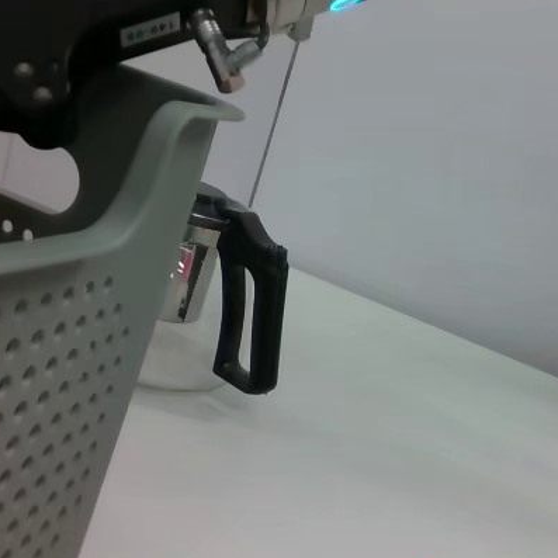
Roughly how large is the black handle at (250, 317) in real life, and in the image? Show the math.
Real size ~ 10.8 cm
Opposite edges: (248, 394), (253, 212)
Size in pixels = sqrt((253 - 248)**2 + (394 - 212)**2) = 182 px
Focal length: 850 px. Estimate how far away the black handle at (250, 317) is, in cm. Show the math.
Depth = focal length * real size / size in pixels = 850 * 10.8 / 182 = 50.4 cm
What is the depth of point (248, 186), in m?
0.923
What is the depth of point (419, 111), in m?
0.863
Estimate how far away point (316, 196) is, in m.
0.910
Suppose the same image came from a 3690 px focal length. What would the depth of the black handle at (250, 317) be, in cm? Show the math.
Depth = focal length * real size / size in pixels = 3690 * 10.8 / 182 = 219.0 cm
